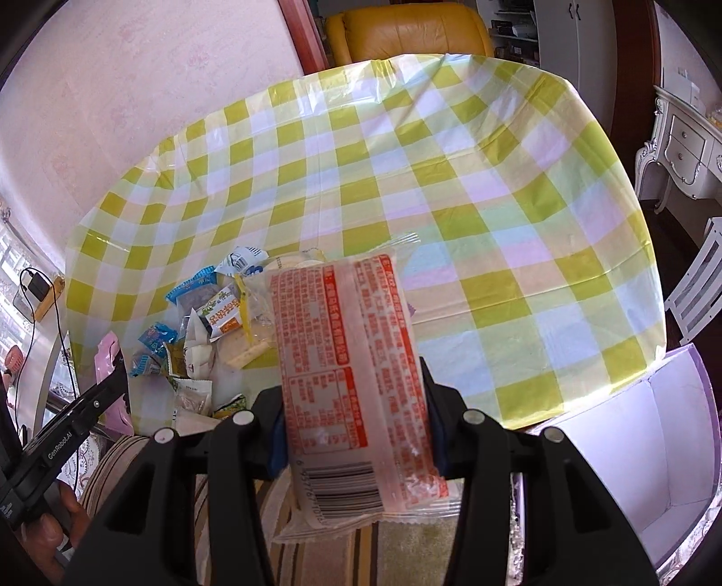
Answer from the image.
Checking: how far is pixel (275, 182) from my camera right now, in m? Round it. 0.46 m
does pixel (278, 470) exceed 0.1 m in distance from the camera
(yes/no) No
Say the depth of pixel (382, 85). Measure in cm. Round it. 45 cm
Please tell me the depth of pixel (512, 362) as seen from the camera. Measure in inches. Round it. 8 in
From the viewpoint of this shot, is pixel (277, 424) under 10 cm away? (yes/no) Yes
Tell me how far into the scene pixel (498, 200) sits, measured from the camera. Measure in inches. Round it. 12 in
